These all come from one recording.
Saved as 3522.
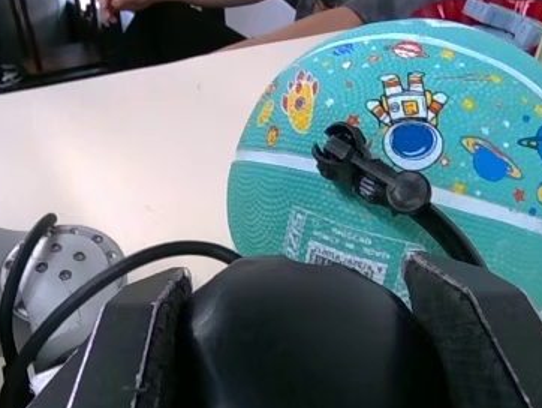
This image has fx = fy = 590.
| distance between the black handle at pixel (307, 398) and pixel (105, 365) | 2.5 cm |
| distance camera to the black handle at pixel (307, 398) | 7.0 cm |
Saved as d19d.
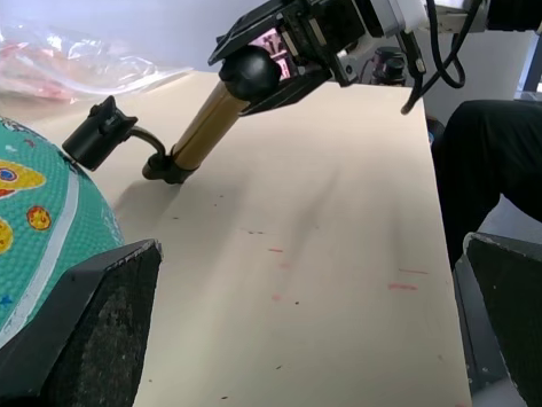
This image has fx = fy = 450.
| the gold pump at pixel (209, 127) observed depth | 36.3 cm |
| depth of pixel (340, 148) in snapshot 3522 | 21.6 cm |
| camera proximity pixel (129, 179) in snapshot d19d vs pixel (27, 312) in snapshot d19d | pixel (27, 312) in snapshot d19d |
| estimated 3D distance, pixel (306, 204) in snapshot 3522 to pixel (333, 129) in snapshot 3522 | 3.5 cm |
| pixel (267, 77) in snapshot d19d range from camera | 30.0 cm |
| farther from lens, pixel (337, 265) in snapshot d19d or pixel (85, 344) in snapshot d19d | pixel (337, 265) in snapshot d19d |
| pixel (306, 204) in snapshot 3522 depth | 23.8 cm |
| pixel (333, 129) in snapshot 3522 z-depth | 21.9 cm |
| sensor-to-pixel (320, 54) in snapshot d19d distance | 30.9 cm |
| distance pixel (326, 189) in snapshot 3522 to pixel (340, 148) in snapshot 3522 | 2.2 cm |
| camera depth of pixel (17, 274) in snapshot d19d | 14.8 cm |
